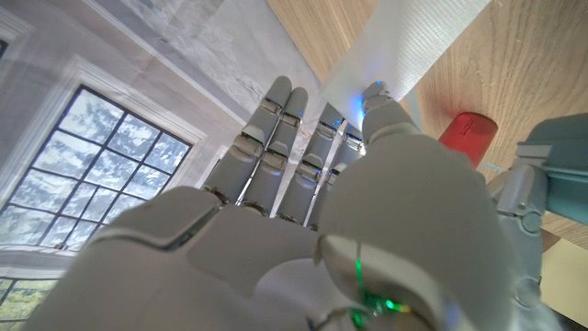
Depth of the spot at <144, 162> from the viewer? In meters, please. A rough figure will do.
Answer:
0.37
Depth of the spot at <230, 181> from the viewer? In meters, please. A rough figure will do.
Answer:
0.09
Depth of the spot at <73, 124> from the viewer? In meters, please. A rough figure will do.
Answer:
0.30
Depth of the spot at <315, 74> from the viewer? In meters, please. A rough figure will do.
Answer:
0.54
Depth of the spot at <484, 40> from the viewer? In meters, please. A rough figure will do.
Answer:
0.21
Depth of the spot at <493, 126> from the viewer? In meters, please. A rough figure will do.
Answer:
0.29
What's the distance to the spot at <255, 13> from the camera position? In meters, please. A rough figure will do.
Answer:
0.40
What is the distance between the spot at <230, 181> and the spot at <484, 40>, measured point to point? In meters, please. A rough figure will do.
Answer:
0.29
